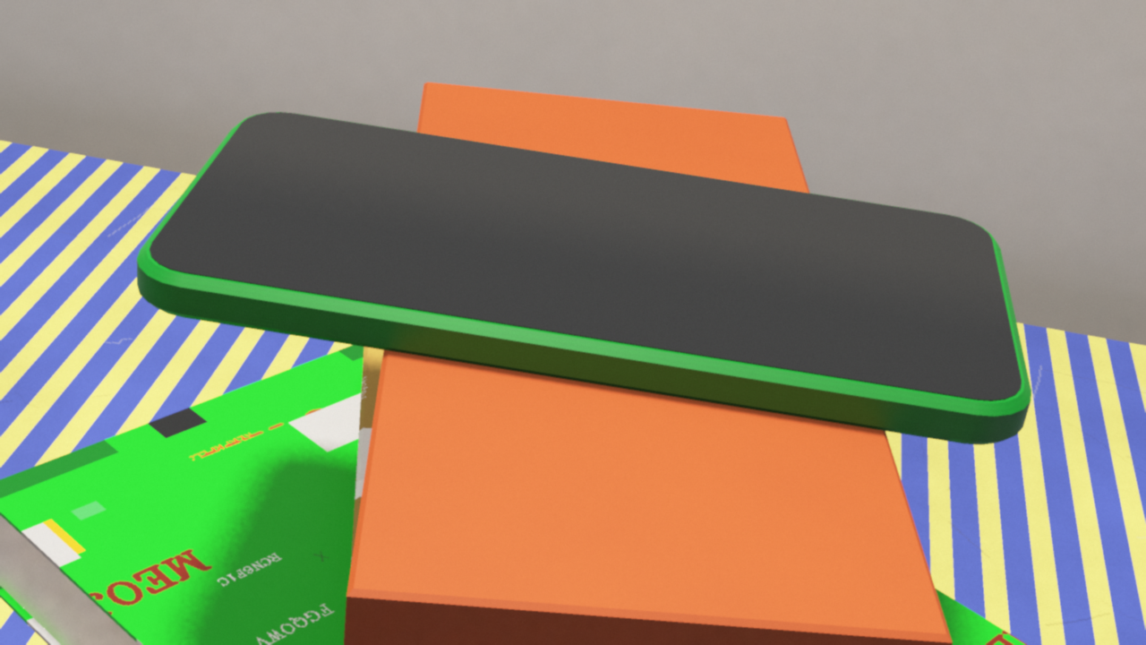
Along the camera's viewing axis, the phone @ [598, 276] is 289 mm out.
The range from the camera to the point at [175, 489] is 364 mm.
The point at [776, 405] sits 270 mm from the camera.
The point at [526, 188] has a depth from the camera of 315 mm.
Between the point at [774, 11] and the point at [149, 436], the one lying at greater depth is the point at [774, 11].
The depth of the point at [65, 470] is 366 mm.
